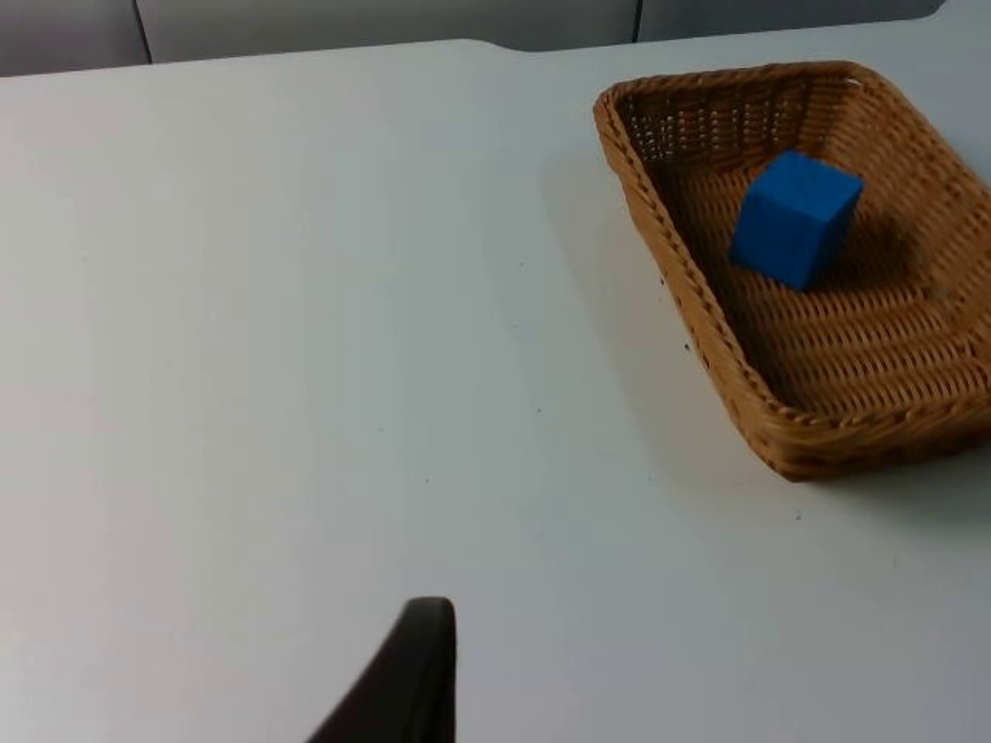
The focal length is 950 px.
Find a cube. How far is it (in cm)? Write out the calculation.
Pixel: (795, 217)
Edge pixels: (770, 277), (818, 159)
Size in pixels = sqrt((818 - 770)**2 + (277 - 159)**2) = 127 px
True size ~ 7.2 cm
Depth = focal length * true size / size in pixels = 950 * 7.2 / 127 = 53.9 cm
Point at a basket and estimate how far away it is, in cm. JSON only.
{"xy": [691, 288], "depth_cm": 49.0}
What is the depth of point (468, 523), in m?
0.47
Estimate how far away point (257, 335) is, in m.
0.55
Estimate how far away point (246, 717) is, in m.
0.40
